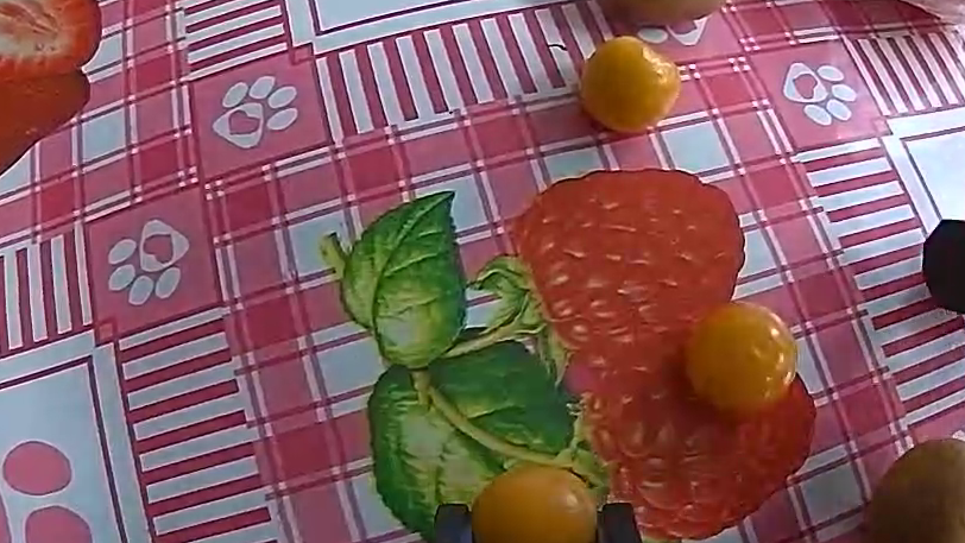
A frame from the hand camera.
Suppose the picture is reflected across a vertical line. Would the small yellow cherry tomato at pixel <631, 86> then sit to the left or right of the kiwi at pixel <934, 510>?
Right
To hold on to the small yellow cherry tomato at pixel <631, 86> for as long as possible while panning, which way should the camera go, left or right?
Right
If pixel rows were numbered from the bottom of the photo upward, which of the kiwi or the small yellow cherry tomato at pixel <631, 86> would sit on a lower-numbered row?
The kiwi
